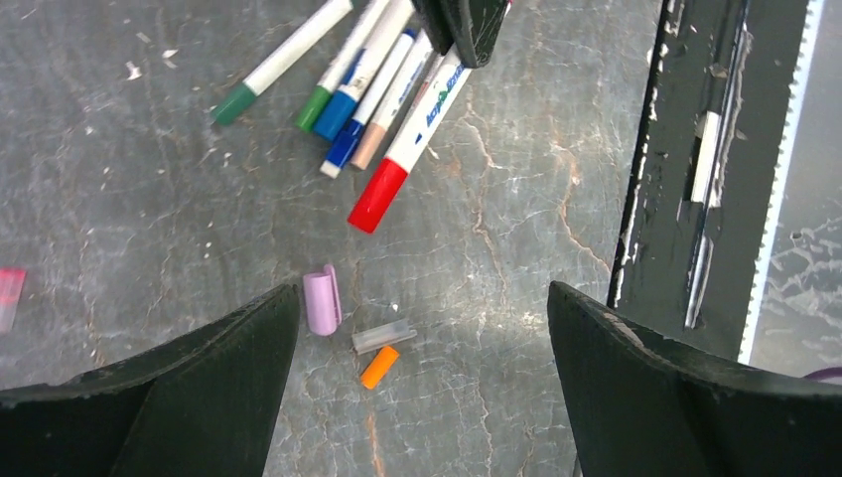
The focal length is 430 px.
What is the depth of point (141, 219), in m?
0.277
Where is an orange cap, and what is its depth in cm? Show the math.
Pixel: (375, 372)
Edges: (364, 386), (393, 349)
Size in the image = sqrt((393 - 364)**2 + (386 - 349)**2) = 47 px
Real size ~ 3.2 cm
Distance = focal length * real size / size in the image = 430 * 3.2 / 47 = 29.3 cm
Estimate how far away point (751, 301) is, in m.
0.342
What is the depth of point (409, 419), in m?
0.313
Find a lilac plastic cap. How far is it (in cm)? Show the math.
Pixel: (320, 282)
Edges: (318, 273), (327, 335)
Size in the image = sqrt((327 - 318)**2 + (335 - 273)**2) = 63 px
Real size ~ 4.1 cm
Distance = focal length * real size / size in the image = 430 * 4.1 / 63 = 28.0 cm
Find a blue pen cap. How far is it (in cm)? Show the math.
Pixel: (341, 108)
Edges: (322, 136), (348, 96)
Size in the image = sqrt((348 - 322)**2 + (136 - 96)**2) = 48 px
Real size ~ 3.1 cm
Distance = focal length * real size / size in the image = 430 * 3.1 / 48 = 27.8 cm
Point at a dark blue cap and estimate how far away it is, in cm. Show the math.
Pixel: (346, 143)
Edges: (334, 164), (358, 121)
Size in the image = sqrt((358 - 334)**2 + (164 - 121)**2) = 49 px
Real size ~ 3.2 cm
Distance = focal length * real size / size in the image = 430 * 3.2 / 49 = 28.1 cm
